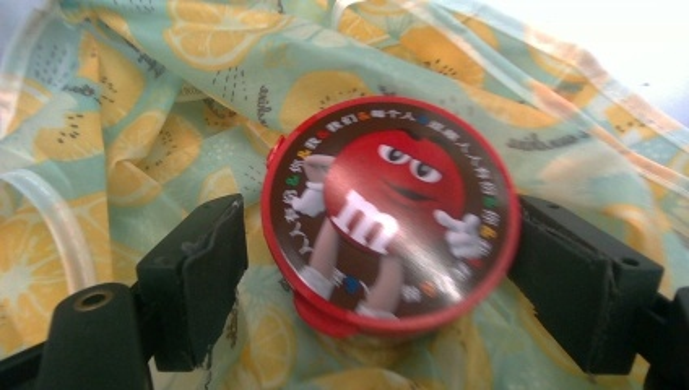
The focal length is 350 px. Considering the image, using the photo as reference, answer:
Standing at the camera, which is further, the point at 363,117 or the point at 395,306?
the point at 363,117

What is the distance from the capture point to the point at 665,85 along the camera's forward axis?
0.199 metres

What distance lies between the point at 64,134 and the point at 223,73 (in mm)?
56

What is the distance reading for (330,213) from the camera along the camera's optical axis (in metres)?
0.083

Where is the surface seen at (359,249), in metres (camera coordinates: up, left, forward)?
(-0.012, -0.004, 0.079)

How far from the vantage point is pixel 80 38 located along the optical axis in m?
0.142

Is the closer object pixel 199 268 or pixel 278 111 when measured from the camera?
pixel 199 268

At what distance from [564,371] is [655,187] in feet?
0.291

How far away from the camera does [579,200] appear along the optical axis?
0.105 metres

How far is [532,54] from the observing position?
0.140 meters

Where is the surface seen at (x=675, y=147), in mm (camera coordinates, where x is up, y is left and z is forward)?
(20, -137, 145)

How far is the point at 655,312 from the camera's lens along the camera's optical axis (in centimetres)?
6.3

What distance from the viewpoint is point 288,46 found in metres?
0.126

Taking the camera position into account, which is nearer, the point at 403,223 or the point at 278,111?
the point at 403,223

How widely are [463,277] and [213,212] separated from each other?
0.058m

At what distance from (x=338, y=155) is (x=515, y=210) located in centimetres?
4.6

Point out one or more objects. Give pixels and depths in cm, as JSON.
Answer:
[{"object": "red-lidded jar", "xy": [390, 215], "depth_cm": 8.2}]

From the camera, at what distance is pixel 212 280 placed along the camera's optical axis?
6.9cm
